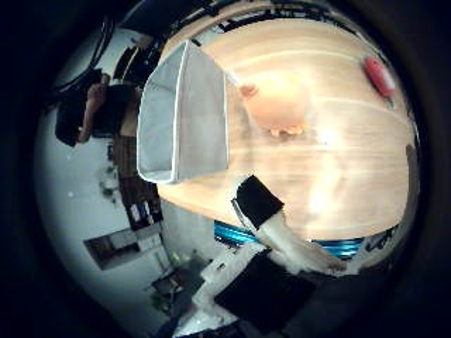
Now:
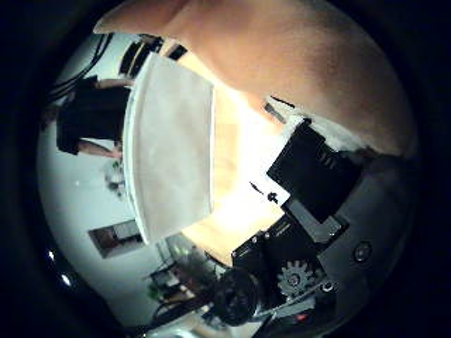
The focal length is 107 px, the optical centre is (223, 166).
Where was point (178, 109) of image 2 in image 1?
[205, 76]
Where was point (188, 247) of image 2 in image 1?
[188, 253]
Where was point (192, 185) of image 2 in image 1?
[214, 132]
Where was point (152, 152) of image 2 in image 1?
[191, 95]
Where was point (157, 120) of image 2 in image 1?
[194, 77]
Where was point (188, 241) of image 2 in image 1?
[188, 246]
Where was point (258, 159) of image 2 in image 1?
hidden
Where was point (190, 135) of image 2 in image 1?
[213, 96]
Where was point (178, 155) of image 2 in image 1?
[206, 105]
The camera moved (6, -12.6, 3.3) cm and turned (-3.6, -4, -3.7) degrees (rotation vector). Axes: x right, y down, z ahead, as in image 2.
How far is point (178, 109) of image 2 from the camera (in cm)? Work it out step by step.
In image 1: (205, 76)
Lens distortion: too large to triangulate
Depth ≈ 15.3 cm
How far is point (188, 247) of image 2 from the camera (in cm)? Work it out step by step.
In image 1: (188, 253)
Lens distortion: too large to triangulate
Depth ≈ 195.8 cm
